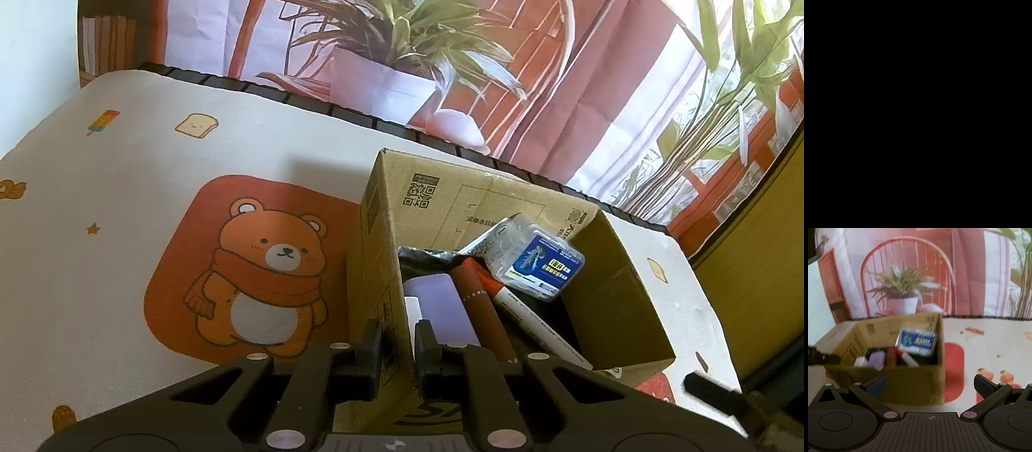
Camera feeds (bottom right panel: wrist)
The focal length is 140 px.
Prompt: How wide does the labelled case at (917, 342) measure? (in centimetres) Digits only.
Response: 5.4

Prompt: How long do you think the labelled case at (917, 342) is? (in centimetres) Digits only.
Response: 8.0

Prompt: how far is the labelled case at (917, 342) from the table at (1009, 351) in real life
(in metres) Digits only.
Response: 0.232

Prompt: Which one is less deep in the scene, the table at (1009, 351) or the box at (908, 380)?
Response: box

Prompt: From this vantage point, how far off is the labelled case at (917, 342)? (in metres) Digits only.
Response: 0.278

